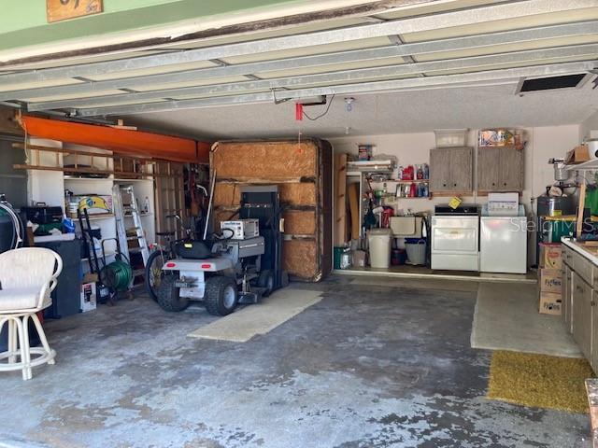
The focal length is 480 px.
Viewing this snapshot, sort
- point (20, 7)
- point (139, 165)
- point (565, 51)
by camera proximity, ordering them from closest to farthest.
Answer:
1. point (20, 7)
2. point (565, 51)
3. point (139, 165)

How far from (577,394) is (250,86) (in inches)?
134

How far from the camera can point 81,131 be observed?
5.63 metres

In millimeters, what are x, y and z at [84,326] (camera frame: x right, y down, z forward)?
(-2362, 1127, 5250)

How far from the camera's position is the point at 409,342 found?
4.58 metres

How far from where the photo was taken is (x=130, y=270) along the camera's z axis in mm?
6746

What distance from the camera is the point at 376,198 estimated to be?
30.7ft

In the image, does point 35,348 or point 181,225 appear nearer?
point 35,348

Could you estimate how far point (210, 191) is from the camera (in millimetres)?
8359

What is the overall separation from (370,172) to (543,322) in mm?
4686

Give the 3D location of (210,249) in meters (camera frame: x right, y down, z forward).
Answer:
(-1.13, 0.33, 6.07)

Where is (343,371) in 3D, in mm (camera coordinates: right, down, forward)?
(356, 1188, 3822)

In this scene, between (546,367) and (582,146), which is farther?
(582,146)

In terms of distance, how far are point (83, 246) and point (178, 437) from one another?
4.21 meters

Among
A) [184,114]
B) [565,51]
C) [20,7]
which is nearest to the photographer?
[20,7]

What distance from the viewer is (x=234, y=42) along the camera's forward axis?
2959 mm

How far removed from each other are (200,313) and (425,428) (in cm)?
353

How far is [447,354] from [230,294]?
272 centimetres

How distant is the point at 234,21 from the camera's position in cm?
212

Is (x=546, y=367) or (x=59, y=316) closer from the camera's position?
(x=546, y=367)

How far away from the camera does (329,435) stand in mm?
2809

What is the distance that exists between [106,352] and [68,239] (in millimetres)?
1874

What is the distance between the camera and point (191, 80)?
12.6 feet
